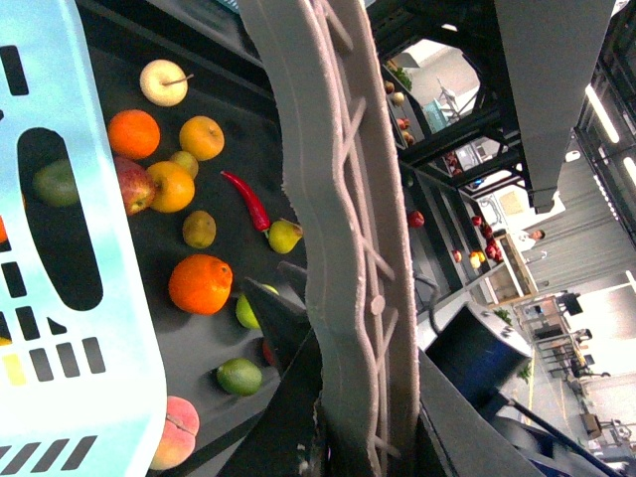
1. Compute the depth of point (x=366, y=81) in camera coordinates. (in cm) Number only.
6.4
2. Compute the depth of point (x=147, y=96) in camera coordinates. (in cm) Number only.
70.3
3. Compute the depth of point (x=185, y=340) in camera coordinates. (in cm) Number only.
59.2
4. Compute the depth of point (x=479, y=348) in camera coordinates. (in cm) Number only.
26.8
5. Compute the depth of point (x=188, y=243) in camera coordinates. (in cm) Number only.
66.2
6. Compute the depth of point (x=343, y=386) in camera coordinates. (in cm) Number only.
6.2
